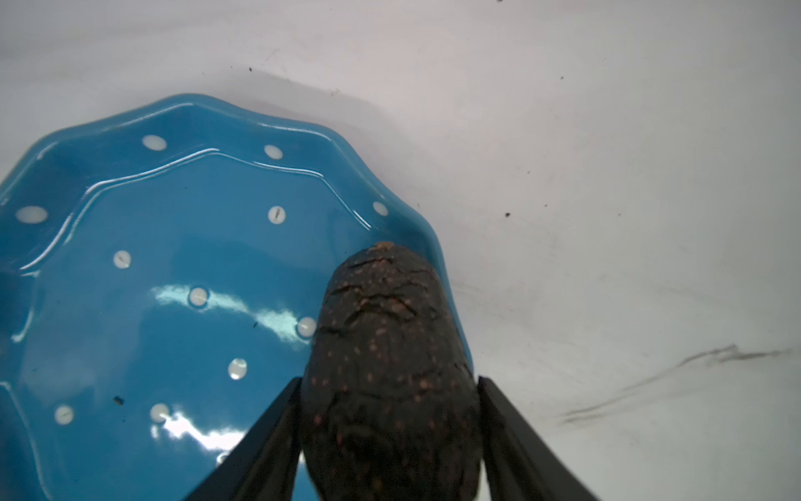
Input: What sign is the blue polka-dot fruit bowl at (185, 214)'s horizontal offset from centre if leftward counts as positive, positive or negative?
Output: positive
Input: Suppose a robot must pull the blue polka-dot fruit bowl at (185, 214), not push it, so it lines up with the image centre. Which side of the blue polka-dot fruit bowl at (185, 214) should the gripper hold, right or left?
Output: right
